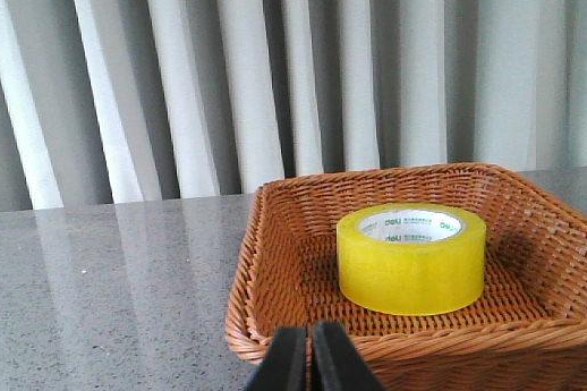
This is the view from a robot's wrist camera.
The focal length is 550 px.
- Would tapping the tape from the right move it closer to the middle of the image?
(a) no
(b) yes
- (b) yes
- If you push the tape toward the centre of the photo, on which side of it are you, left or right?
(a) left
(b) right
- (b) right
